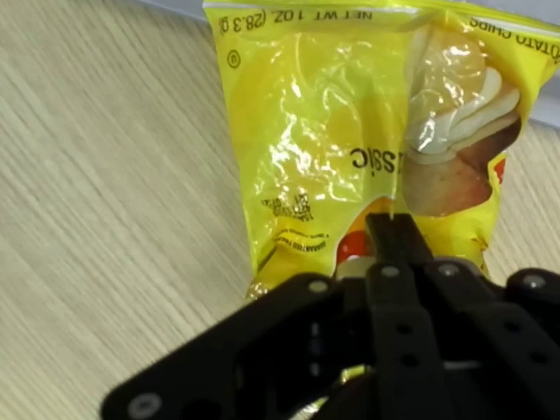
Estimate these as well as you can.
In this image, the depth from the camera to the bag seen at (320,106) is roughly 16.5 centimetres.
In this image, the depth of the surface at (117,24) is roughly 20.9 centimetres.
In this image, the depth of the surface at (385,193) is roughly 16.5 centimetres.
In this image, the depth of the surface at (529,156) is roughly 22.6 centimetres.
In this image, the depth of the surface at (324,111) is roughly 16.5 centimetres.
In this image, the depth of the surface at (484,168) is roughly 16.1 centimetres.
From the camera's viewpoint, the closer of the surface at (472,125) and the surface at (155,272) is the surface at (472,125).
